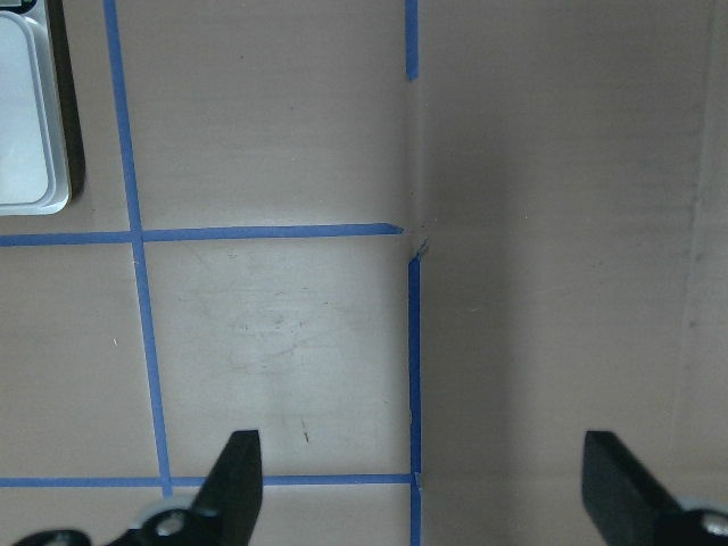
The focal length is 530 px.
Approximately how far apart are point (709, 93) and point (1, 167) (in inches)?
22.58

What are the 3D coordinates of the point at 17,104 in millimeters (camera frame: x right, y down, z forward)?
(-276, -132, 411)

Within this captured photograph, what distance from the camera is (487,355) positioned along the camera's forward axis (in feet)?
1.55

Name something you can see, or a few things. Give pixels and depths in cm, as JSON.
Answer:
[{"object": "scale", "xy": [29, 114], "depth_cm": 41.1}]

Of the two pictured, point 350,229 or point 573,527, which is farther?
point 573,527

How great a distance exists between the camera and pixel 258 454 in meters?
0.14

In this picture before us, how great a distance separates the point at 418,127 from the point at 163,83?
21.1cm

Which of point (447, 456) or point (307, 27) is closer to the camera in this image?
point (307, 27)

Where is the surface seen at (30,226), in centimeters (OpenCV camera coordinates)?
(-29.2, -3.9, 45.2)

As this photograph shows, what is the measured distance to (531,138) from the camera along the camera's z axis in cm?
43.4

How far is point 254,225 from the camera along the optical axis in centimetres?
45.1

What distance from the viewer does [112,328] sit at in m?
0.47

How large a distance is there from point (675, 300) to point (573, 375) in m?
0.11

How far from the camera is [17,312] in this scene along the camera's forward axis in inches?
18.41

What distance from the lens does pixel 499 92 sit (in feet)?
1.40

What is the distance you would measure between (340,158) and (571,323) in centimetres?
24.8

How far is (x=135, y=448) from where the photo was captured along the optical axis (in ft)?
1.62

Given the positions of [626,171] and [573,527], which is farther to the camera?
[573,527]
